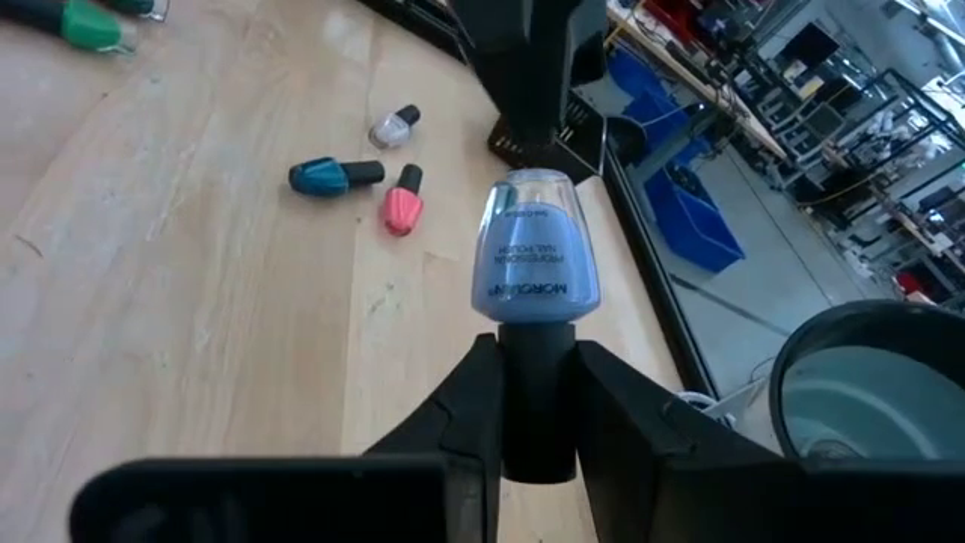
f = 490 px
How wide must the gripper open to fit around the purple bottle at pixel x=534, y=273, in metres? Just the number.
0.023

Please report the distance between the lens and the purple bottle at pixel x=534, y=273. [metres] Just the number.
0.093

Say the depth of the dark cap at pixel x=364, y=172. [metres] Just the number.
0.310

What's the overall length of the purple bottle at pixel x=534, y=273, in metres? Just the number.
0.032

